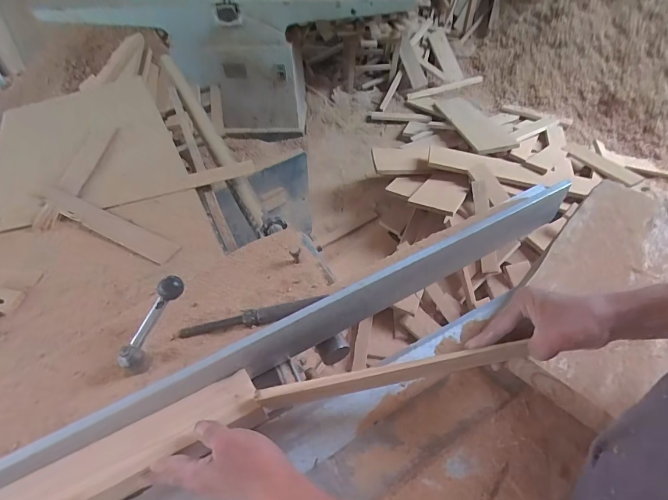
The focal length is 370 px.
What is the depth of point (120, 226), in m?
0.754
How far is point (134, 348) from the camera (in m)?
0.472
